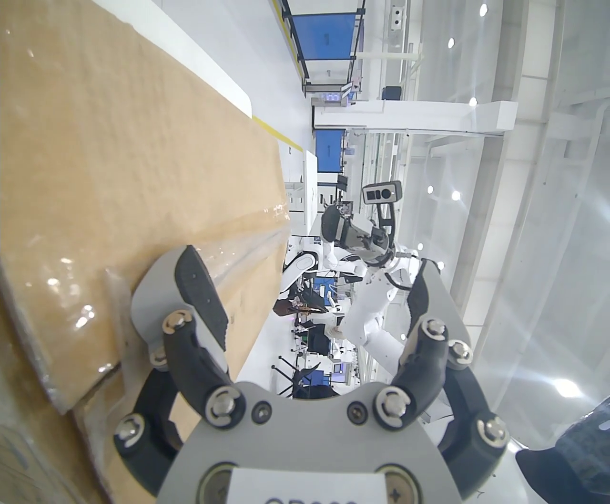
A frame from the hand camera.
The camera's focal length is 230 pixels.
closer one (the spot at pixel <241, 25>, the spot at pixel <422, 177>): spot at pixel <241, 25>
larger camera distance the spot at pixel <91, 141> or the spot at pixel <468, 129>: spot at pixel <468, 129>
the spot at pixel <249, 38> depth from viewpoint (feet): 6.8
depth reading for the spot at pixel <459, 404> (feet): 0.2
measured depth of the spot at pixel <374, 119> (feet): 17.1
measured distance the spot at pixel <374, 119> to the spot at pixel <468, 129> (feet): 6.6
